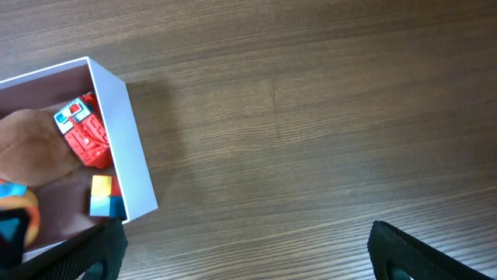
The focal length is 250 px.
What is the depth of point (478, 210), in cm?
35.8
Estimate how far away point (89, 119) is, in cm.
29.6
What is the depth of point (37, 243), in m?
0.345
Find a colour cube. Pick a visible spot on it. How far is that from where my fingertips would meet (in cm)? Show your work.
Where the fingertips would meet: at (245, 231), depth ≈ 9.5 cm
Colour cube: at (106, 198), depth ≈ 30.4 cm
Forward = object depth - fingertip depth = 30.4 - 9.5 = 20.9 cm
Right of the fingertips ≈ -17.0 cm
Down from the fingertips ≈ 3.7 cm
Total distance = √(forward² + right² + down²) = √(20.9² + (-17.0)² + 3.7²) = 27.2 cm
